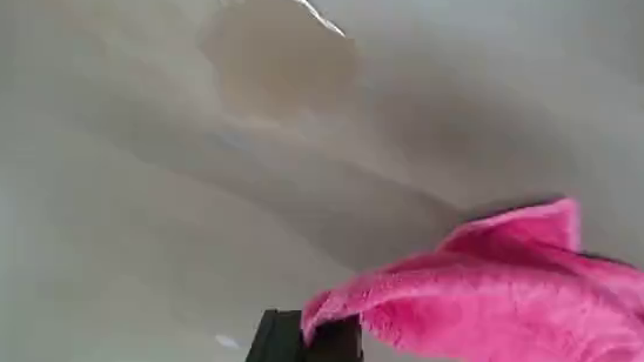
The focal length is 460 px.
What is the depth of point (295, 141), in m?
0.285
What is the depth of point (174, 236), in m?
0.330
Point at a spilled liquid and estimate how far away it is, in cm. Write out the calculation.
Position in the image: (280, 47)
Edges: (215, 10), (332, 109)
Apparent size = sqrt((332 - 215)^2 + (109 - 10)^2) = 153 px
Real size ≈ 8.8 cm
Depth = focal length * real size / apparent size = 460 * 8.8 / 153 = 26.5 cm
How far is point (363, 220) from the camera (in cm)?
29.9
